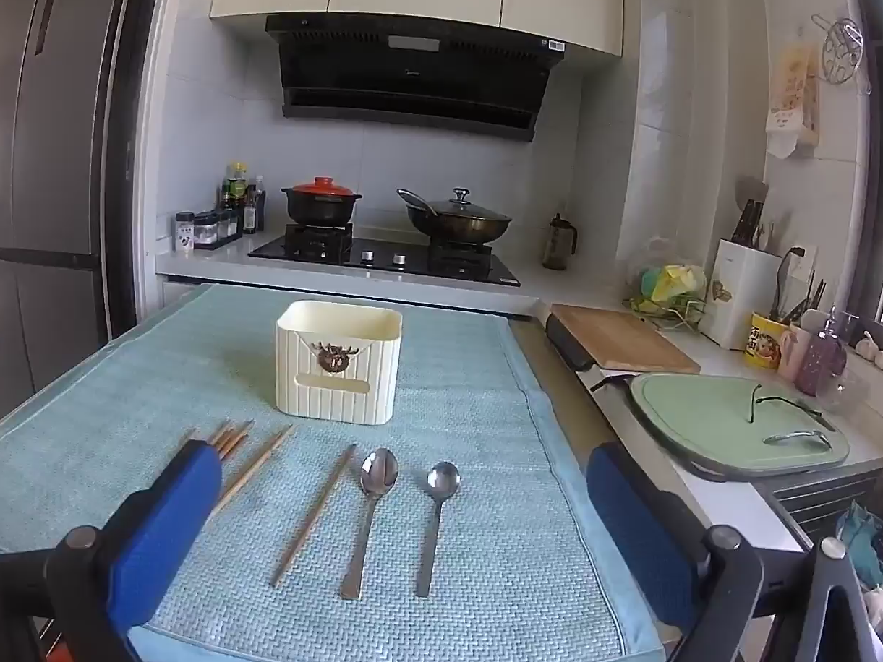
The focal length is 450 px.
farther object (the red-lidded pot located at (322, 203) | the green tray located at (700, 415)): red-lidded pot
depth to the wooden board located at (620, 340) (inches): 30.2
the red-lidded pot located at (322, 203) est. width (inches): 8.2
